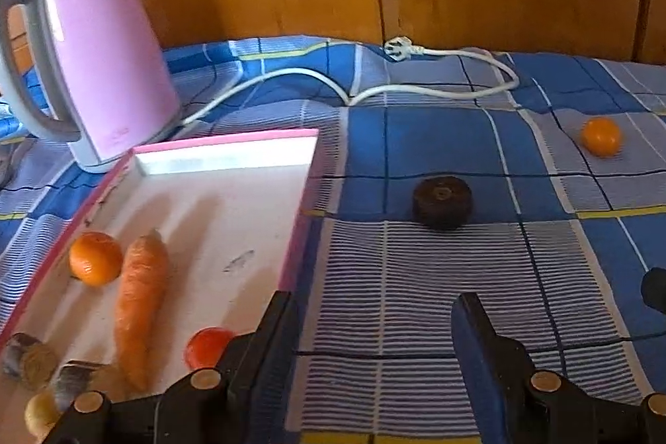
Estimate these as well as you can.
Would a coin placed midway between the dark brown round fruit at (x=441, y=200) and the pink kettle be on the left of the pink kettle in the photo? no
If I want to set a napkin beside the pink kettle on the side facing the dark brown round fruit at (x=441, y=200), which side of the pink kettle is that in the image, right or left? right
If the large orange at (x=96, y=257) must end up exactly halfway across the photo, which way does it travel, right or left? right
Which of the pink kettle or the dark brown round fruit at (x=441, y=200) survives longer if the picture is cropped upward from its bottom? the pink kettle
